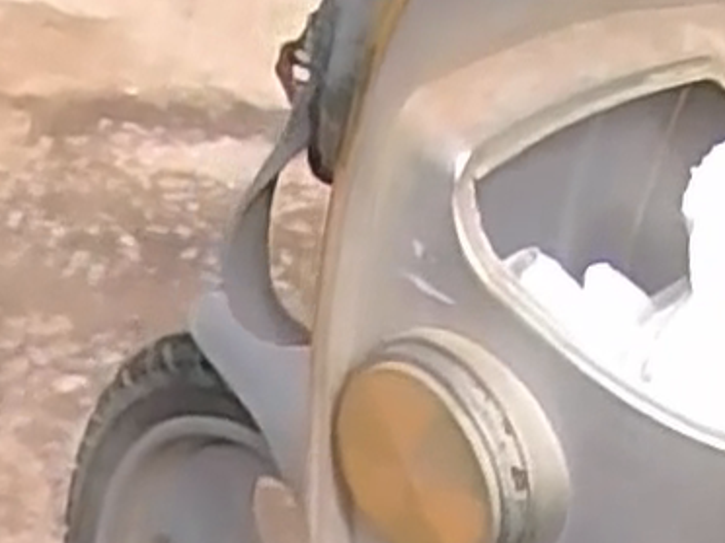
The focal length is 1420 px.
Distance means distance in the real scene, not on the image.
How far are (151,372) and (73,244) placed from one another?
1088 mm

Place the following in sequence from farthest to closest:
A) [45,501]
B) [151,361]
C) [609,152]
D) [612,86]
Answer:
[45,501]
[151,361]
[609,152]
[612,86]

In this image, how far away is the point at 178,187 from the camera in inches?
80.14

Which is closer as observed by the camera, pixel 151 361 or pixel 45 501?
pixel 151 361

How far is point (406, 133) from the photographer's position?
0.311 metres

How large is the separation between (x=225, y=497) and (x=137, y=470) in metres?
0.072

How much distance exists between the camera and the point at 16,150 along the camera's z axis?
221.9 cm

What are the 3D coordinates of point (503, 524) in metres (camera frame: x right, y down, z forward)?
(0.031, 0.056, 0.314)

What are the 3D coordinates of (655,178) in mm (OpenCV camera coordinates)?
(90, -29, 431)

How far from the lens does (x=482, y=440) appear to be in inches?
12.23

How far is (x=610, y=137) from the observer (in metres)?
0.410

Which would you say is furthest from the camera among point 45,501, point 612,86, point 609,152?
point 45,501

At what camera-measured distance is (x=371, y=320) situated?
0.338m

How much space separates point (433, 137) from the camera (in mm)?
313

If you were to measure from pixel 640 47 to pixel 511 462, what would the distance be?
123mm

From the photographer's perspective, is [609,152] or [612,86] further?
[609,152]

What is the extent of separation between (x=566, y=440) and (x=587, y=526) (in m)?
0.022

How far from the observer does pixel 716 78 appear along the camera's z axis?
378 millimetres

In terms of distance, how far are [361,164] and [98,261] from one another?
155.7 centimetres

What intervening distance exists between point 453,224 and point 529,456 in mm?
54

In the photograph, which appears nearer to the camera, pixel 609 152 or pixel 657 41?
pixel 657 41

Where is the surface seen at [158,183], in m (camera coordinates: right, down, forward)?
(-0.282, -0.124, 2.053)

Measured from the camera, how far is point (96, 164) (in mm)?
2132
